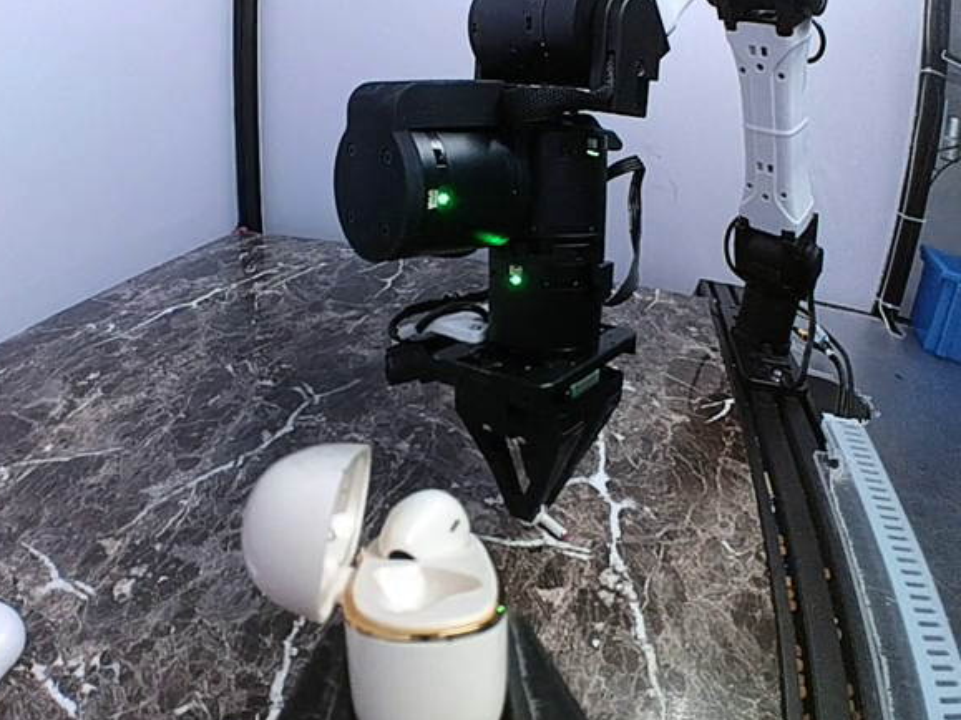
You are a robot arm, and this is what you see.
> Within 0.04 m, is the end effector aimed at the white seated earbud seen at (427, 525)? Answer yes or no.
Yes.
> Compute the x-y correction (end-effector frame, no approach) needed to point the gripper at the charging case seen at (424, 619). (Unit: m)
0.001 m left and 0.030 m up.
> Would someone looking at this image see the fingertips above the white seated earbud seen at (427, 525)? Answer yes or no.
No.
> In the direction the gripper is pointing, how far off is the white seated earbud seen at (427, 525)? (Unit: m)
About 0.008 m.
